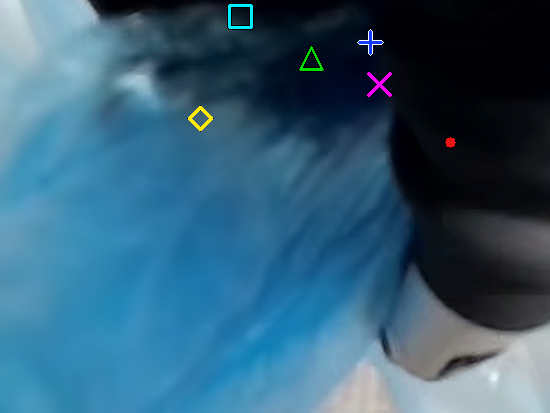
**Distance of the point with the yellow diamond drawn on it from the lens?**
10.0 centimetres.

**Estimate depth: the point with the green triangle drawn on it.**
9.4 centimetres.

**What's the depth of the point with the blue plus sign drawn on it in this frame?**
8.0 centimetres.

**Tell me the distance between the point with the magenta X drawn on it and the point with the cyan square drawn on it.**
2.4 centimetres.

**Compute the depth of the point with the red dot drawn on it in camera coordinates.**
5.9 centimetres.

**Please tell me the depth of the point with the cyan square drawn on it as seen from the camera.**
8.9 centimetres.

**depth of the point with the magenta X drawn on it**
9.3 centimetres.

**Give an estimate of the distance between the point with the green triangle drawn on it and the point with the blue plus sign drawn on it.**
1.6 centimetres.

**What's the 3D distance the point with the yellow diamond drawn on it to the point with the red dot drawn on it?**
5.2 centimetres.

